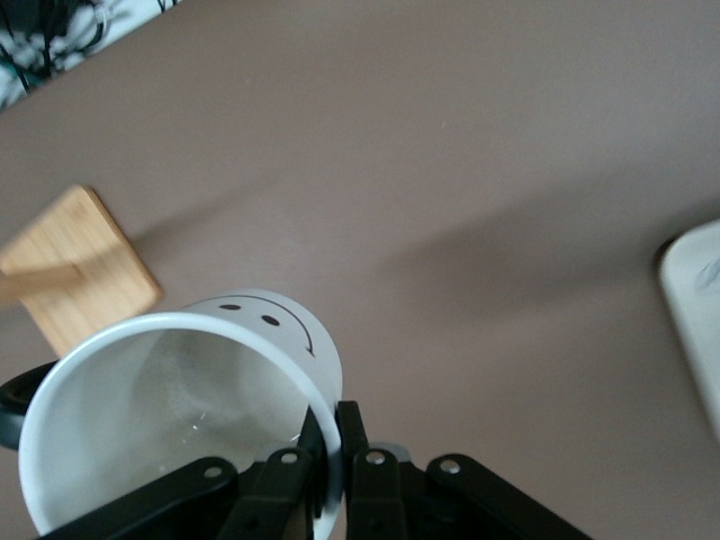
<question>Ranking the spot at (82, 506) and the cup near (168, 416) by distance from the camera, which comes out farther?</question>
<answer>cup near (168, 416)</answer>
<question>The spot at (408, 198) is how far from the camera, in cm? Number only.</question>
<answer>43.9</answer>
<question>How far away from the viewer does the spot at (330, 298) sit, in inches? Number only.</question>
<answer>18.4</answer>
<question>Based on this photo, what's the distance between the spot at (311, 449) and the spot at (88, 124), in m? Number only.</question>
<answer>0.525</answer>
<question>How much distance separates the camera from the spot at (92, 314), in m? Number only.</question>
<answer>0.513</answer>
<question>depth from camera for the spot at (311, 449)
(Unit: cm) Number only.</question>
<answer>12.7</answer>
